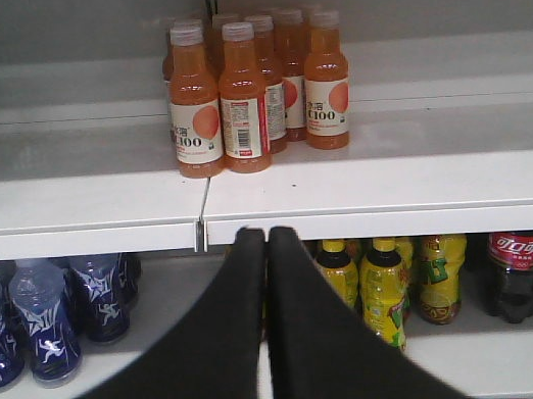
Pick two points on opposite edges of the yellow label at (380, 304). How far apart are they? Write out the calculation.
Actual span ≈ 5.3 cm
Edge pixels: (364, 304), (402, 304)
Apparent span = 402 − 364 = 38 px
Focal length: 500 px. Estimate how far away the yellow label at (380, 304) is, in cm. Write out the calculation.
Depth = focal length × actual span / apparent span = 500 × 5.3 / 38 = 69.7 cm
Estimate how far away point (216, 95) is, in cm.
65.9
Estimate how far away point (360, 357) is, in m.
0.067
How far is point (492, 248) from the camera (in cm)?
77.8
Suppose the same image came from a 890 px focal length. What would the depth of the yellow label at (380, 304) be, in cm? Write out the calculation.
Depth = focal length × actual span / apparent span = 890 × 5.3 / 38 = 124.1 cm
